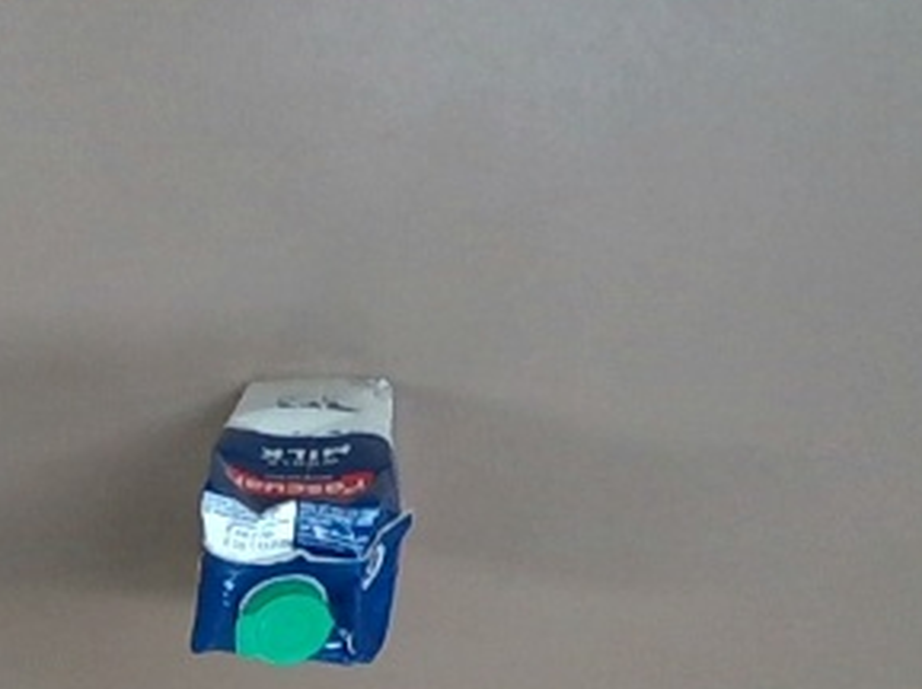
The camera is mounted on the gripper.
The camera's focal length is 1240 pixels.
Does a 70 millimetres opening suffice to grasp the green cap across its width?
yes

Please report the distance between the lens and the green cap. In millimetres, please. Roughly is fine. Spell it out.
four hundred thirty millimetres

